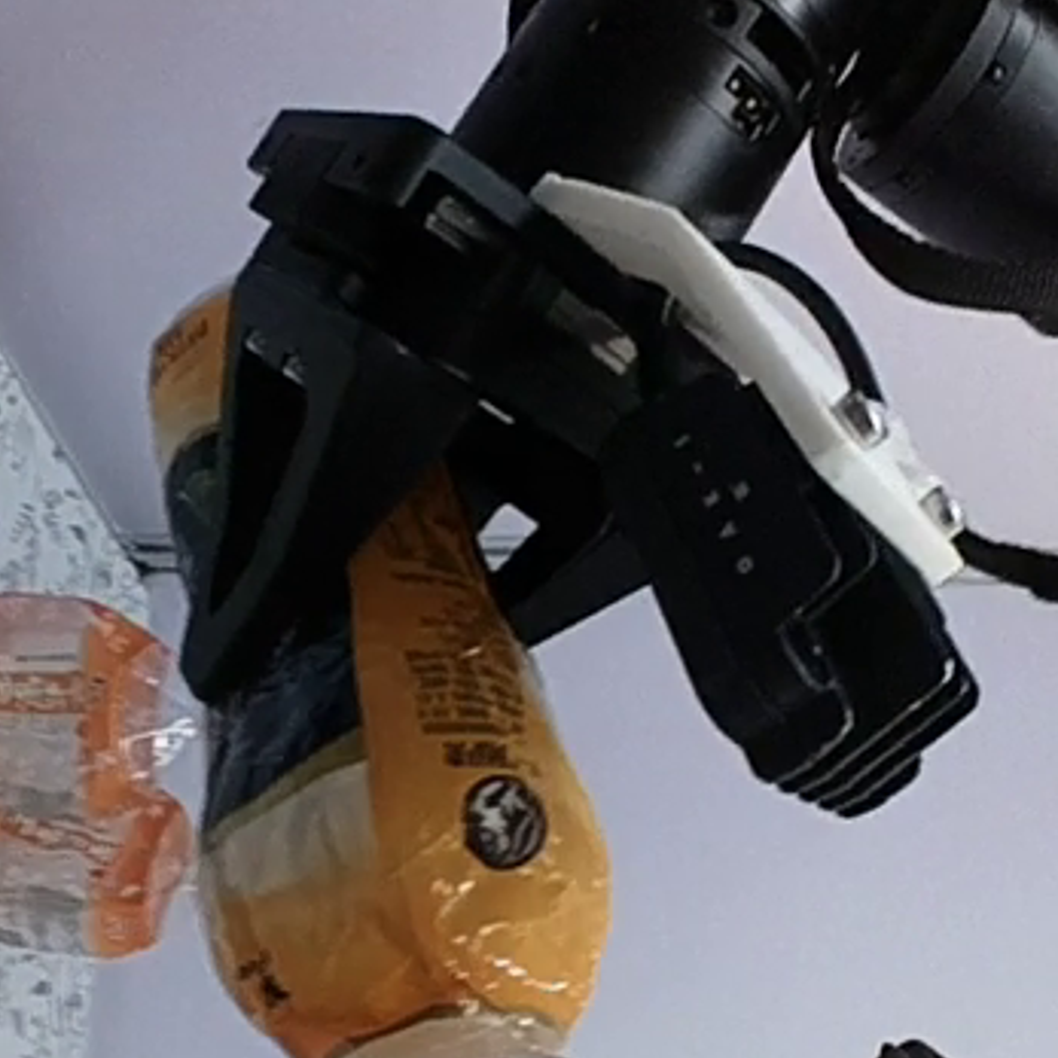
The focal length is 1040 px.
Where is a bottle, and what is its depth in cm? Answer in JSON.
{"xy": [400, 879], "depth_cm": 13.1}
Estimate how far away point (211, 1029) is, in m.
0.77
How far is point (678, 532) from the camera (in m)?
0.12
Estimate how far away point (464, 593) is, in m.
0.17
